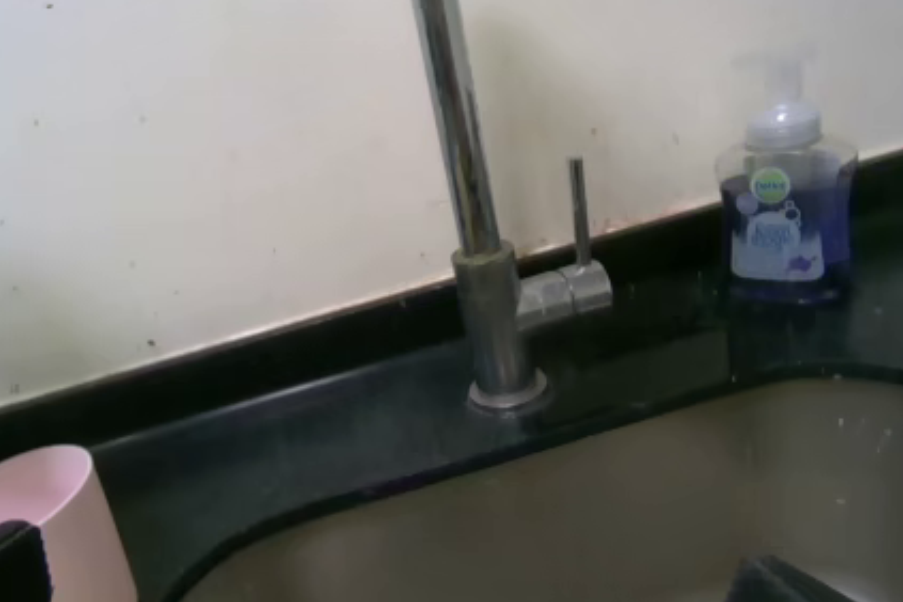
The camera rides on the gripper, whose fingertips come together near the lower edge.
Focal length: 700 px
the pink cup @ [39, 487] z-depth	0.338 m
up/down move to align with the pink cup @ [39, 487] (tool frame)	0.151 m down
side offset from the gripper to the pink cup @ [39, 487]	0.172 m to the left
